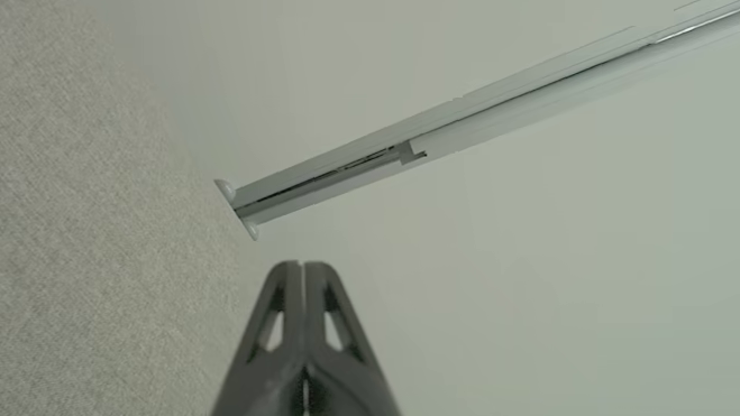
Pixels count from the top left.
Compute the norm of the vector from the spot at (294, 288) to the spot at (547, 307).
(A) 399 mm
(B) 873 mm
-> B
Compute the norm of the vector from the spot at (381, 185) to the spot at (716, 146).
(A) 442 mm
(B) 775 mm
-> A
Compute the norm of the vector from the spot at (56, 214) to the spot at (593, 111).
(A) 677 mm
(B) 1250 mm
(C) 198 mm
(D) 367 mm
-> A
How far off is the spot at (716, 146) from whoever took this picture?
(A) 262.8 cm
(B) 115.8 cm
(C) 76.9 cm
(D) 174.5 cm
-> C
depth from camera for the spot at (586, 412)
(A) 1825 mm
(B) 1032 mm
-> B
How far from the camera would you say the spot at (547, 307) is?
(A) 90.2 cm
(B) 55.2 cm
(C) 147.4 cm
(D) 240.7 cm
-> A
